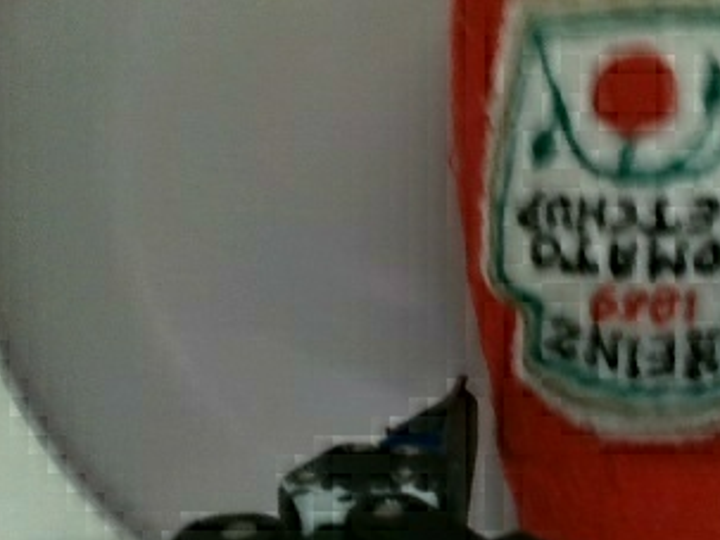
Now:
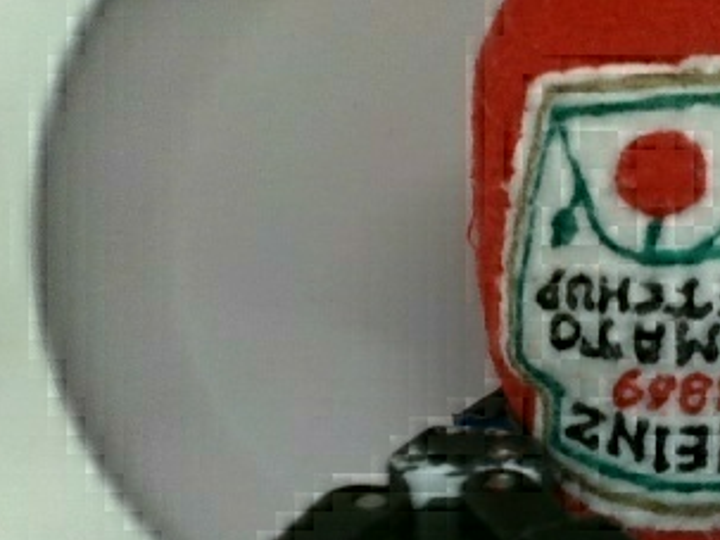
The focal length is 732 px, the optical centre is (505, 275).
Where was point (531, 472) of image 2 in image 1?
on the gripper
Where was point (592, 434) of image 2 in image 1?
moved
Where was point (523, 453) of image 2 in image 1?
on the gripper
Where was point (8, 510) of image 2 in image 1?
out of view
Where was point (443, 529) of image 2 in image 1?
on the gripper
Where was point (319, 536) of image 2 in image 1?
on the gripper
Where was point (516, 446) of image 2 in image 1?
on the gripper
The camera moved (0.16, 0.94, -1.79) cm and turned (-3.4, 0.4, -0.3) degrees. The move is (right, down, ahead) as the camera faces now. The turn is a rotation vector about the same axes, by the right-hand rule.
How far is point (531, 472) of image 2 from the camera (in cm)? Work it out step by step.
Match in image 1: it moves with the camera, so can't triangulate
Estimated depth ~ 11.3 cm
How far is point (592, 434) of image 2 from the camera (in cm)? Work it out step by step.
Match in image 1: it moved, so can't triangulate
Estimated depth ~ 12.6 cm
